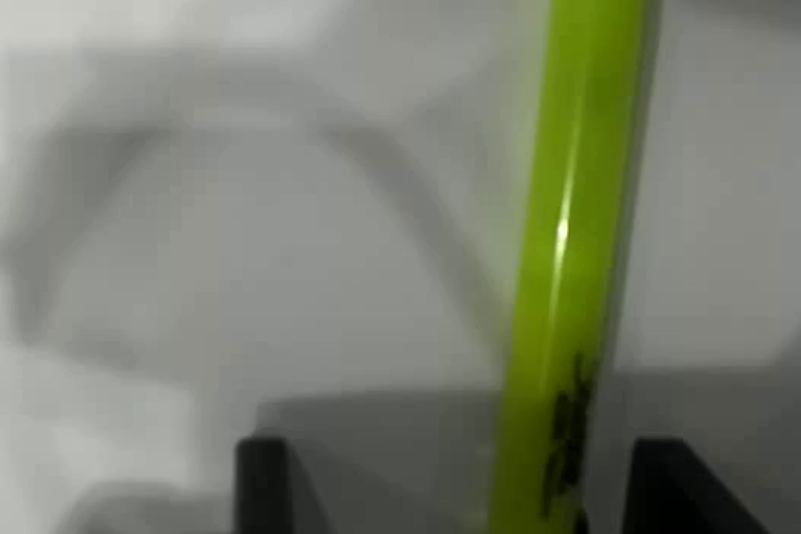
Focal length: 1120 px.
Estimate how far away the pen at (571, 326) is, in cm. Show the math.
True span ≈ 1.4 cm
Edges: (510, 319), (613, 332)
Span in the image = √((613 - 510)² + (332 - 319)²) = 104 px
Distance = focal length · true span / span in the image = 1120 · 1.4 / 104 = 15.1 cm
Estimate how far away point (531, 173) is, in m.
0.152
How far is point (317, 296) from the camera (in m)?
0.157
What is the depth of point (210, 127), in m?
0.151
